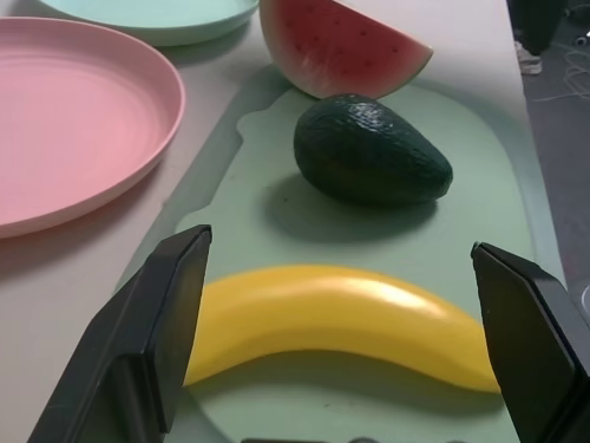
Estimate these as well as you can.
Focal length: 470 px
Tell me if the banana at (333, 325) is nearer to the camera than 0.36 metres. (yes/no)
yes
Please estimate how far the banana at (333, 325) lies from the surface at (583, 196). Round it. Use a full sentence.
Measured in 3D, the distance from the banana at (333, 325) to the surface at (583, 196) is 1.78 metres.
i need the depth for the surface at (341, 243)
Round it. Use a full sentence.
The depth of the surface at (341, 243) is 0.25 metres.
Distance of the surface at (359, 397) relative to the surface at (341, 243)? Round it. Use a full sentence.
The surface at (341, 243) and the surface at (359, 397) sit about 0.09 metres from each other.
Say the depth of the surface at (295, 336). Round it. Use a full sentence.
The estimated depth of the surface at (295, 336) from the camera is 0.18 metres.
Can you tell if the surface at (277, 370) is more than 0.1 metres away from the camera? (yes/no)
yes
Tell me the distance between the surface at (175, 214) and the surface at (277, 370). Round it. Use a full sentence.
The distance separating the surface at (175, 214) and the surface at (277, 370) is roughly 0.10 metres.
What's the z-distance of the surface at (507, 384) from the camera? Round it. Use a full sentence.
Looking through the camera, the surface at (507, 384) is about 0.10 metres away.
